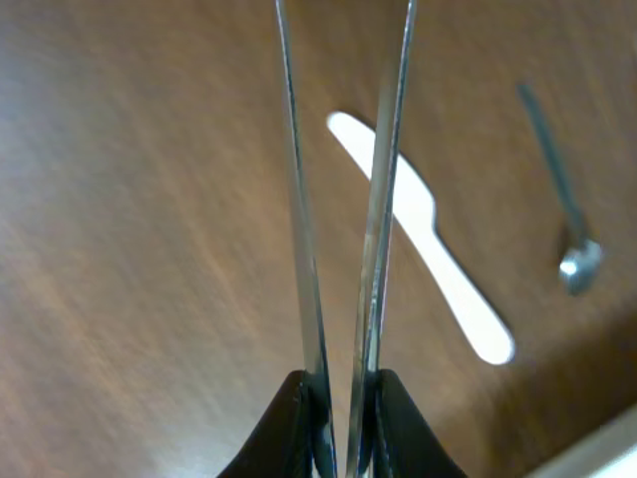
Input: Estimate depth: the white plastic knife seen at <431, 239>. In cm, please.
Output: It's 24.5 centimeters away.
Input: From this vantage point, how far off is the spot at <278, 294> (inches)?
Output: That's 9.3 inches.
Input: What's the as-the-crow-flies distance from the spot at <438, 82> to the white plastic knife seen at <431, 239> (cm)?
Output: Best guess: 8.8 centimeters.
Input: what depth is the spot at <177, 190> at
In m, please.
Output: The camera is 0.222 meters from the spot at <177, 190>.
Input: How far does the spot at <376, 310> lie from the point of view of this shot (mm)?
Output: Close to 245 millimeters.
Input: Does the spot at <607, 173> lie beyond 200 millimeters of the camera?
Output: yep
